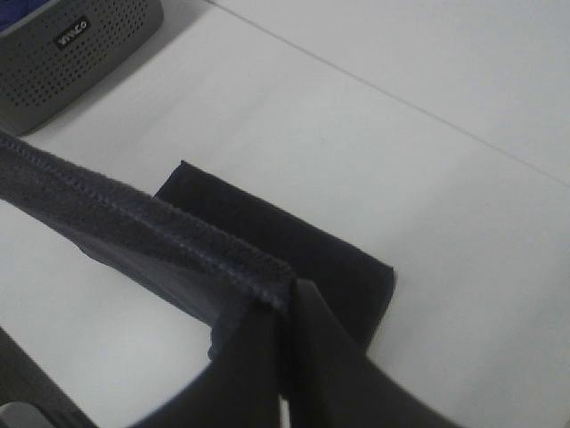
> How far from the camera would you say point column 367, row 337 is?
50.6 cm.
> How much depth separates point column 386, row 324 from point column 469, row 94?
12.8 cm.
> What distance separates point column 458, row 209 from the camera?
57.5 cm.
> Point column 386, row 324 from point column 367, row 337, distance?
3.0 cm.
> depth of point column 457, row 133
62.5 cm.
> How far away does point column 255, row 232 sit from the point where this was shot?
56.4 cm.
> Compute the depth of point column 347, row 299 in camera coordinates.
52.6 cm.
